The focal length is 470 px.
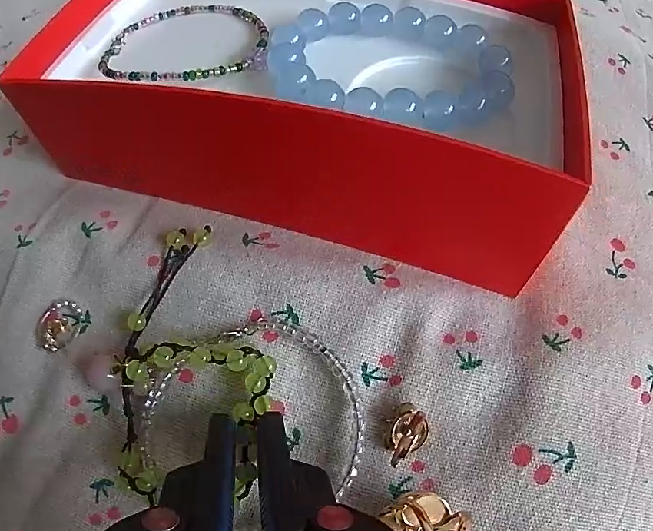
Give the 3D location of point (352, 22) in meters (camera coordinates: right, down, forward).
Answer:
(0.011, -0.081, 0.144)

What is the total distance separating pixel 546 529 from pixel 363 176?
0.343ft

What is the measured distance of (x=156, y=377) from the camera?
13.0 cm

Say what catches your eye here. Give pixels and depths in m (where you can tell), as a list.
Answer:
- thin multicoloured bead bracelet [184,45]
- green bead bracelet [199,361]
- clear bead bracelet [344,380]
- blue bead bracelet [390,61]
- red box [322,166]: 0.118 m
- silver ring [61,324]

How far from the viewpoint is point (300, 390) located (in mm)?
127

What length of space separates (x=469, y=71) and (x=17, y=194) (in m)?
0.18

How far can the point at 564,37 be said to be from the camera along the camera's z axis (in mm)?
127

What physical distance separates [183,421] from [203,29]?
0.14 metres

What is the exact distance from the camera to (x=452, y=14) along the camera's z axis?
0.14m

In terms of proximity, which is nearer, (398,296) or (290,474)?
(290,474)

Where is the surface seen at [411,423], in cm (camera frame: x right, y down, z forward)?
(2.4, 4.1, 12.1)

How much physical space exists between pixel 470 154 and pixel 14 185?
0.574 ft

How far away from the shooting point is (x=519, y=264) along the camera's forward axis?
0.406 feet

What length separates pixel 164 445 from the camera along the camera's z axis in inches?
4.76

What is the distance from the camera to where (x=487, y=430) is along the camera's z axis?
119 mm

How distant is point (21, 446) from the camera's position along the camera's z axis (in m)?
0.12

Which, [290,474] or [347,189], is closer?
[290,474]
